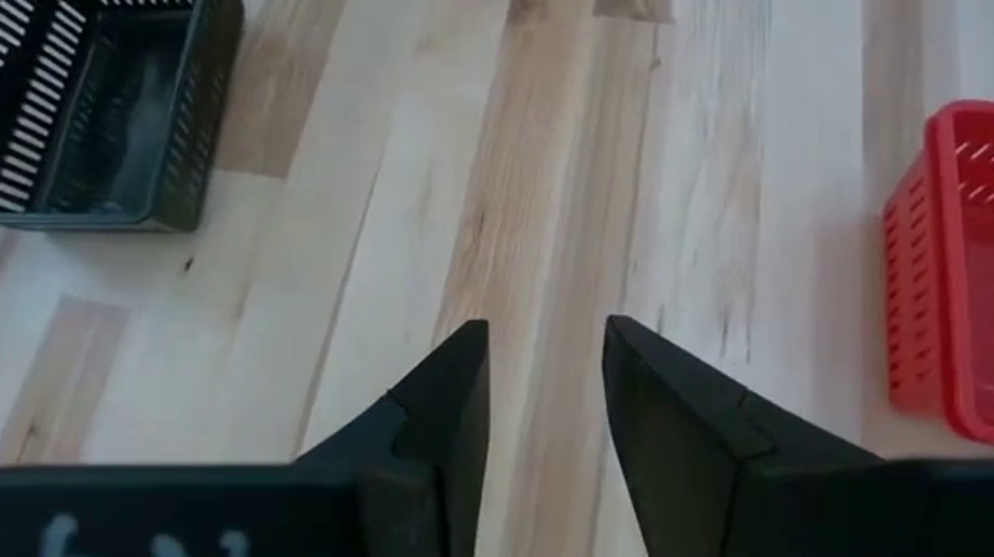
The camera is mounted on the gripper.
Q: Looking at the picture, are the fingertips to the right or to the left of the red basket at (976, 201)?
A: left
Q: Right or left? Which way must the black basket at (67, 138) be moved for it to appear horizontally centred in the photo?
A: right
